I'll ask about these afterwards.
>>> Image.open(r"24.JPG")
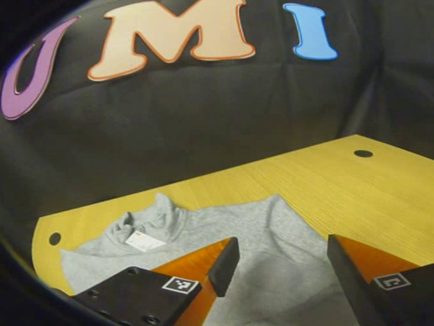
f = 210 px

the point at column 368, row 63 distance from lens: 18.9 in
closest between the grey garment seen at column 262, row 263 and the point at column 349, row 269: The point at column 349, row 269
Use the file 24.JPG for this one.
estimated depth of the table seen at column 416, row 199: 8.3 in
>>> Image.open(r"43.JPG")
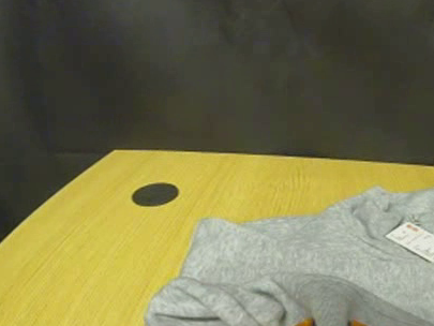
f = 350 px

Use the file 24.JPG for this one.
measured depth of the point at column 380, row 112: 21.2 in
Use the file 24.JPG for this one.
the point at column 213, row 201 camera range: 14.7 in
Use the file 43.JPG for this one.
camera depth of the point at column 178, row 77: 16.9 in
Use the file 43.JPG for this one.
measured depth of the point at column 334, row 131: 16.8 in
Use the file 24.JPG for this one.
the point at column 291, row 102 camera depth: 19.4 in
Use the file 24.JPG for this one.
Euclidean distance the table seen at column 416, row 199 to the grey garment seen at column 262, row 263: 11.1 in
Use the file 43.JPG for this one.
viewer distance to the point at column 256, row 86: 16.4 in
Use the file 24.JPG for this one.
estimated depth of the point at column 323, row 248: 8.0 in
